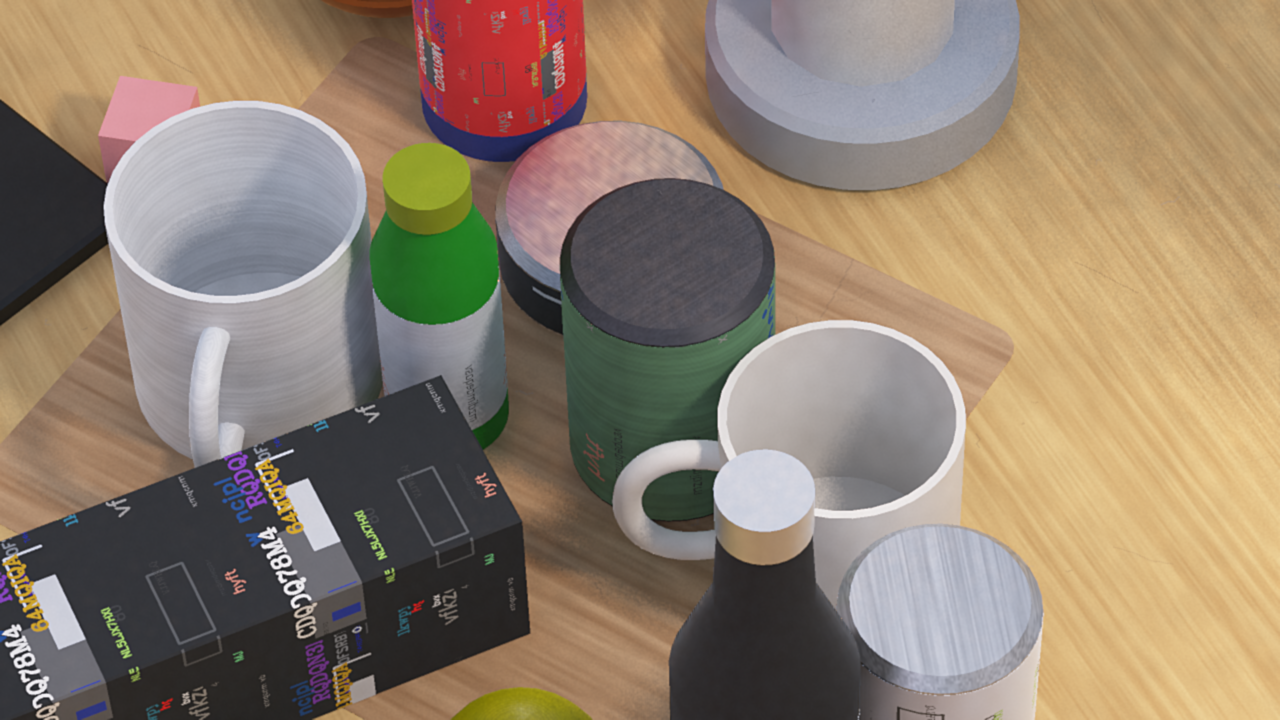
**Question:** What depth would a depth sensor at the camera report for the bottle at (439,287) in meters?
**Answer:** 1.57m

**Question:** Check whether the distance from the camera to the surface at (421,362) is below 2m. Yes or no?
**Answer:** yes

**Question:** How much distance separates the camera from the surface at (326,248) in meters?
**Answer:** 1.67m

